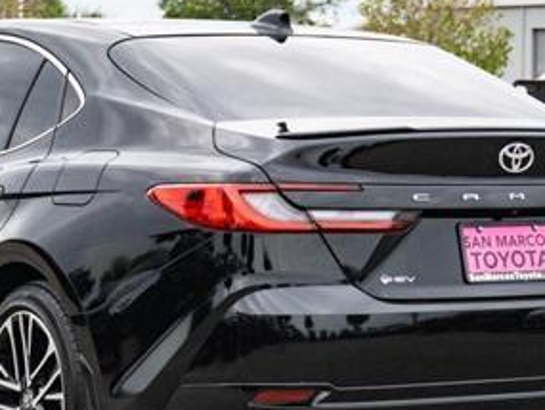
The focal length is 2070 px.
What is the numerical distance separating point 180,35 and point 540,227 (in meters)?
1.53

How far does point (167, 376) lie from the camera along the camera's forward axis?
19.2 feet

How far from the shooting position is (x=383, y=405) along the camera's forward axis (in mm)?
5854

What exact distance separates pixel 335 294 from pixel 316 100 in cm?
97

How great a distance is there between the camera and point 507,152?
613 centimetres

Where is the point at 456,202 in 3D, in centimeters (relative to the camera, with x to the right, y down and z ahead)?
(53, -1, 596)

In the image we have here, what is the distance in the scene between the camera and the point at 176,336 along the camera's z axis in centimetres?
584

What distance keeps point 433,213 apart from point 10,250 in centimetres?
140

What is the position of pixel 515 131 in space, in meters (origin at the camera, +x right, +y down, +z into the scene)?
(0.72, -0.22, 6.19)

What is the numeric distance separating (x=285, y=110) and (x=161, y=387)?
1.04 metres

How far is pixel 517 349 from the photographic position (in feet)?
19.7

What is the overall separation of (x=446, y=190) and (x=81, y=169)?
1154mm

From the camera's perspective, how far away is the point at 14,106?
276 inches

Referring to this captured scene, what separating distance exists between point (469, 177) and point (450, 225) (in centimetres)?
16

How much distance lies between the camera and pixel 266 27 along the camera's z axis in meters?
7.26

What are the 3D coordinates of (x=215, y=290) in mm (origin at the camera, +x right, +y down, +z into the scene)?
(-161, 238, 5778)

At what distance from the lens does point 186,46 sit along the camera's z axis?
688 centimetres

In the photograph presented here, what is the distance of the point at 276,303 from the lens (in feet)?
18.9
